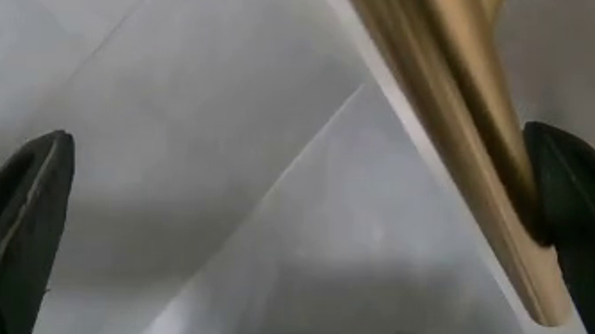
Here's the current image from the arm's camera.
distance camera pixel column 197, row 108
roughly 741 mm

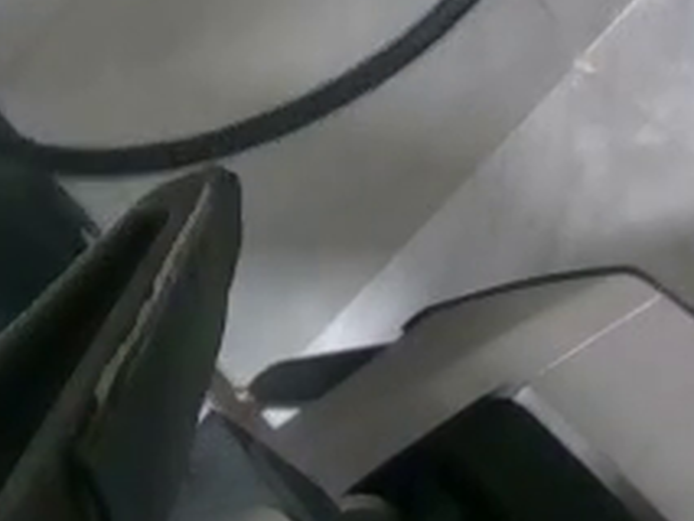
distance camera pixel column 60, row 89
roughly 767 mm

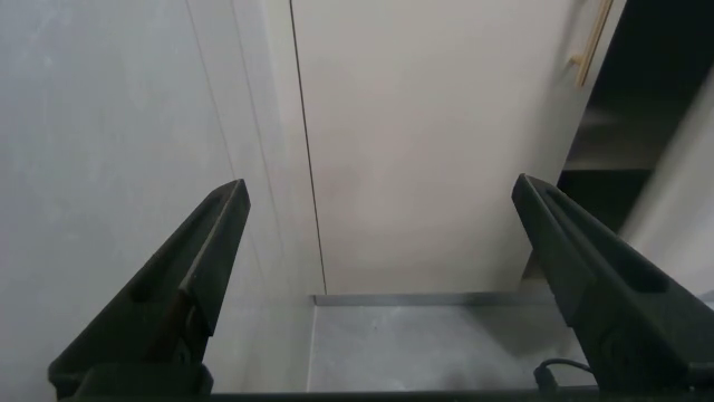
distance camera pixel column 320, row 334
roughly 807 mm

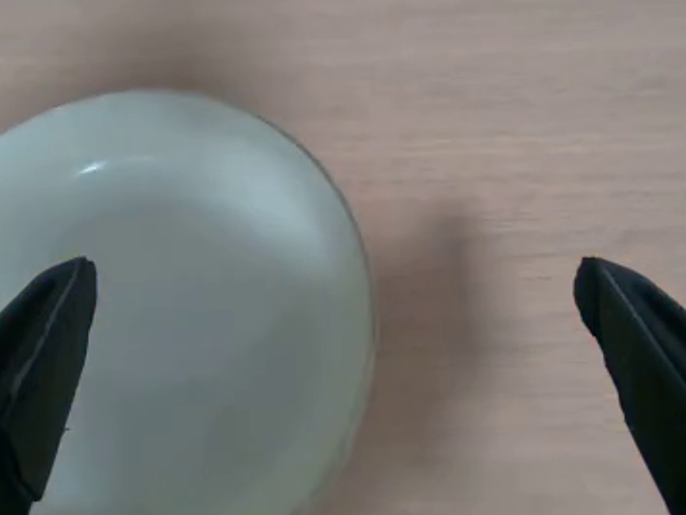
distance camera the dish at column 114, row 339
roughly 182 mm

